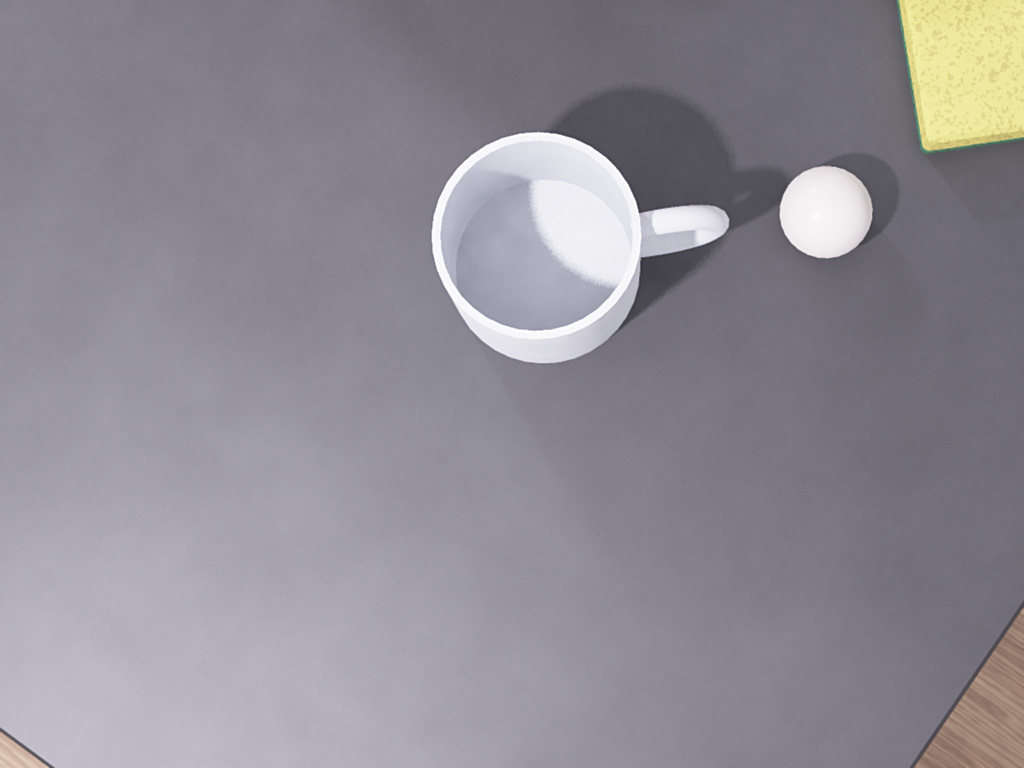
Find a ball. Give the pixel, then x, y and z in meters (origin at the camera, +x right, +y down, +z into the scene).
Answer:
[826,212], at (0.128, -0.070, 0.889)

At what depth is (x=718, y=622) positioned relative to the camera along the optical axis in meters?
0.911

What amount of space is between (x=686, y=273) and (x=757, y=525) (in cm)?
11.1

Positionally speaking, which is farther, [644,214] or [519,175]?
[519,175]

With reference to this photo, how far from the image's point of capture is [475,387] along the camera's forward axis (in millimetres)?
927

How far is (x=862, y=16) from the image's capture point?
0.935 metres

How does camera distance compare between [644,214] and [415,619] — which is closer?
[644,214]

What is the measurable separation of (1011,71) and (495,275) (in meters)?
0.231

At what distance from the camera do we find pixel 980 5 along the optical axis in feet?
2.977

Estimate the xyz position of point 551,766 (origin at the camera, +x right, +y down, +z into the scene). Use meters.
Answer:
(0.016, 0.160, 0.909)

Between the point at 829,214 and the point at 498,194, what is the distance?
0.467 ft

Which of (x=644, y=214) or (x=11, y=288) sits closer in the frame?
(x=644, y=214)

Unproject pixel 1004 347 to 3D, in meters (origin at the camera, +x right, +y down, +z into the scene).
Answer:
(0.207, -0.015, 0.917)

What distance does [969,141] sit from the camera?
911 millimetres

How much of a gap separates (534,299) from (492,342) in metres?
0.036

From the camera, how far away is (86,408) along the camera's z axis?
935 millimetres

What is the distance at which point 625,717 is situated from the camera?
909 millimetres

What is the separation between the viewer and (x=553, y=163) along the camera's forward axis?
0.894 meters
